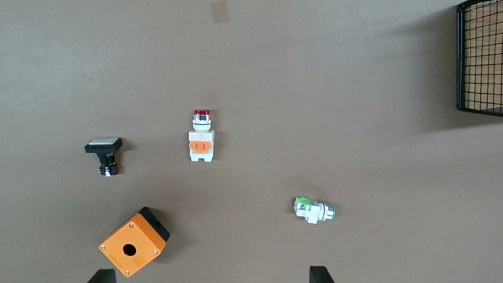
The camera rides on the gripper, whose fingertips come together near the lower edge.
Gripper needs to go left or right to reach the orange box located at x=137, y=241?
Answer: left
Along the line the hand is pointing, how far ahead of the fingertips does the orange box located at x=137, y=241 lie?
Answer: 0.345 meters
